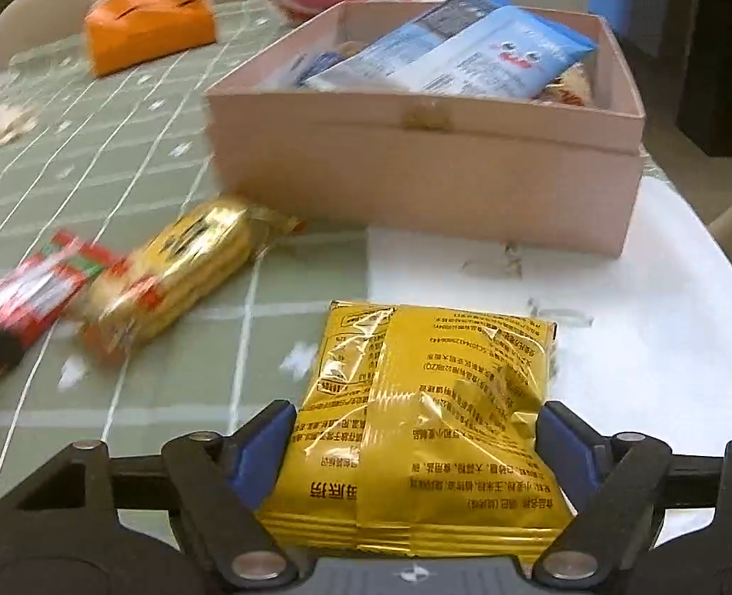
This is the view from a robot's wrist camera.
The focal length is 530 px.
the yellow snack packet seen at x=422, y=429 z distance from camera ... 117 millimeters
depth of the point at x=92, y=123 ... 409 millimeters
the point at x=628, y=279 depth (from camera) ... 207 millimeters
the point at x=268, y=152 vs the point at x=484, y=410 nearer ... The point at x=484, y=410
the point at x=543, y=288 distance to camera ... 209 millimeters
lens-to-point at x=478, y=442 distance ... 114 millimeters
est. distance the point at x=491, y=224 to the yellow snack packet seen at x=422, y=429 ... 135 millimeters
